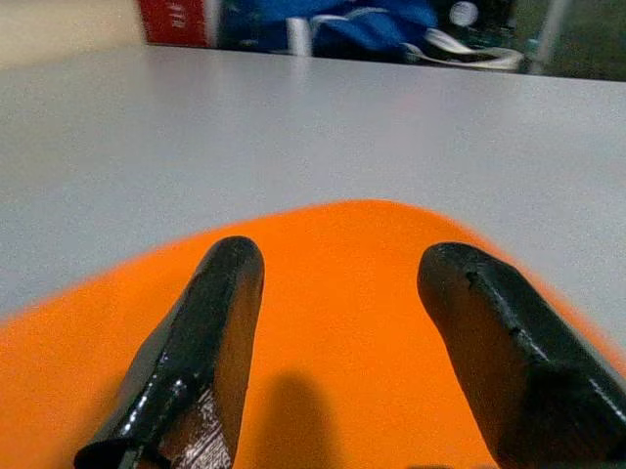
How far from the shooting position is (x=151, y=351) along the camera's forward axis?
0.064 m

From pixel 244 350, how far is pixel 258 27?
73.0cm

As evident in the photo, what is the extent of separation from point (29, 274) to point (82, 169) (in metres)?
0.125

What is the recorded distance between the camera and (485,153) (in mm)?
325

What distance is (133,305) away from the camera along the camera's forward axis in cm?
16.3

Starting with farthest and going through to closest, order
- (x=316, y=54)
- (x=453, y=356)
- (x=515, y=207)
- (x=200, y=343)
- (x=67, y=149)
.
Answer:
1. (x=316, y=54)
2. (x=67, y=149)
3. (x=515, y=207)
4. (x=453, y=356)
5. (x=200, y=343)

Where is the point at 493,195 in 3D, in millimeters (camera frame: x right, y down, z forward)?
(119, -23, 259)

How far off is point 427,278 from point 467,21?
3.079 feet

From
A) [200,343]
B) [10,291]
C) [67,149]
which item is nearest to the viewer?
[200,343]

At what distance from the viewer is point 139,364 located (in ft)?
0.204

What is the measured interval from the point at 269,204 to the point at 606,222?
0.204m

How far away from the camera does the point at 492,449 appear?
0.238 ft

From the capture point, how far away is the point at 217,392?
0.062 meters

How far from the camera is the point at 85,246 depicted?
203mm

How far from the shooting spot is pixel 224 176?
27.7cm

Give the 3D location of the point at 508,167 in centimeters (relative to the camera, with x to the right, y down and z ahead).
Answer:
(15.0, -4.8, 30.3)

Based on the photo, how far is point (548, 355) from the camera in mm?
60

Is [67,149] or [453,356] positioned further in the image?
[67,149]

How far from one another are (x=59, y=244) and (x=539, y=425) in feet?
0.724

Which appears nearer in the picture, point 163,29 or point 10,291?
point 10,291

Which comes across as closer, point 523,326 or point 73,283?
point 523,326

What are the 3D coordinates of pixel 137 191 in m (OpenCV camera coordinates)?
(-0.114, -0.025, 0.256)

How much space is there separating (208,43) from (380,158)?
23.92 inches
